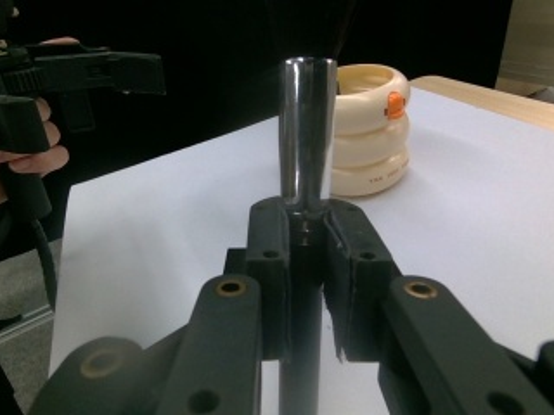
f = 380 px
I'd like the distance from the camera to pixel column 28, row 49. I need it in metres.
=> Roughly 0.231 m
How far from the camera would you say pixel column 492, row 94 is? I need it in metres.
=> Roughly 0.525 m
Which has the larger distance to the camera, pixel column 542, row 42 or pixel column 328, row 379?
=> Pixel column 542, row 42
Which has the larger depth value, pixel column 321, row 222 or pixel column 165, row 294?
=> Pixel column 165, row 294
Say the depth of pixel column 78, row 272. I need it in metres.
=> Roughly 0.345 m
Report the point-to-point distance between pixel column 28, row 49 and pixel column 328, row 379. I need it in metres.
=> Roughly 0.272 m
